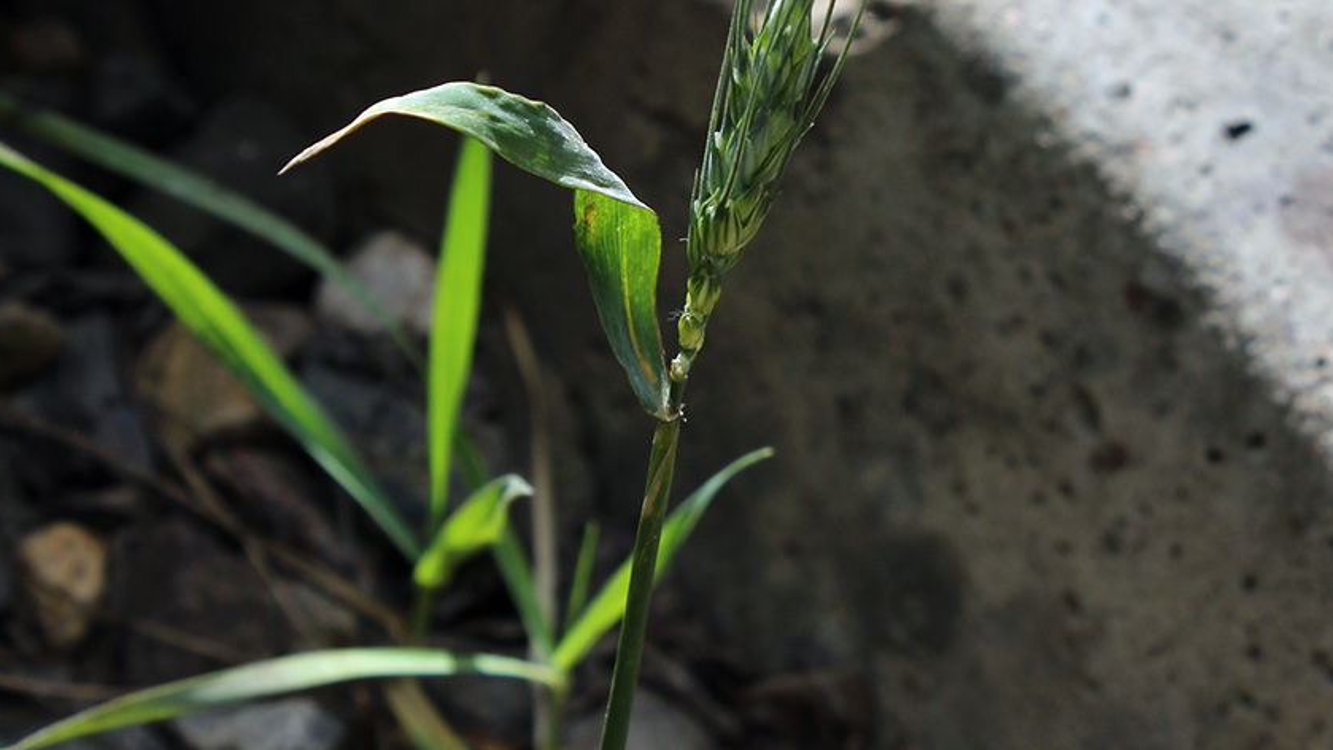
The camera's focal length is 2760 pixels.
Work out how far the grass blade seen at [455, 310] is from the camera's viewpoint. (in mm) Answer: 477 millimetres
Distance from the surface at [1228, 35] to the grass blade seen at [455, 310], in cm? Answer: 14.8 centimetres
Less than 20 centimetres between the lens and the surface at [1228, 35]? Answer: no
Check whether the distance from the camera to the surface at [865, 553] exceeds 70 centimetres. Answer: no
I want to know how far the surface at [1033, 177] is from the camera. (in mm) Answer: 492 millimetres
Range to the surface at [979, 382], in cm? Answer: 50.6 centimetres
